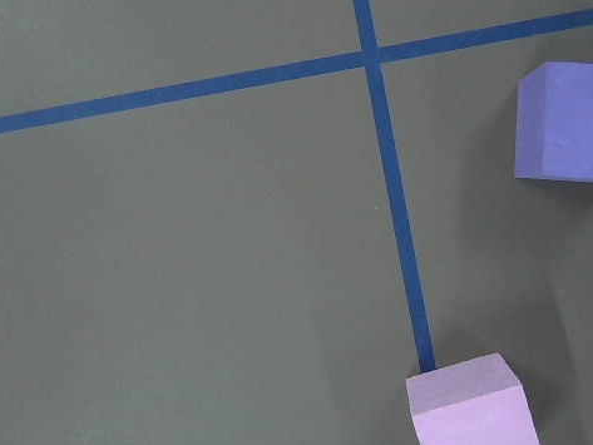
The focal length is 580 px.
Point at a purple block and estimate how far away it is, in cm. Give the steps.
Pixel: (587, 120)
Opposite edges: (585, 180), (590, 63)
Apparent span = sqrt((590 - 585)**2 + (180 - 63)**2) = 117 px
Real span ~ 6.1 cm
Distance = focal length * real span / apparent span = 580 * 6.1 / 117 = 30.2 cm
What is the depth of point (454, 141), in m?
0.362
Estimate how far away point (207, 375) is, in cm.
36.1
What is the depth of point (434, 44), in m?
0.361
